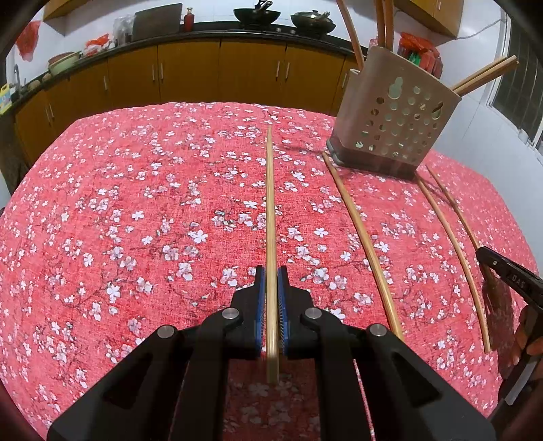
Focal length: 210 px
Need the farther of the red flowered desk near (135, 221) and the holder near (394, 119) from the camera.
holder
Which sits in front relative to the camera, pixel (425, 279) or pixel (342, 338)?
pixel (342, 338)
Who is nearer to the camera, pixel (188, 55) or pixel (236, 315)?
pixel (236, 315)
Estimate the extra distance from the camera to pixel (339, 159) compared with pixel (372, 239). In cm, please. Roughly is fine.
6
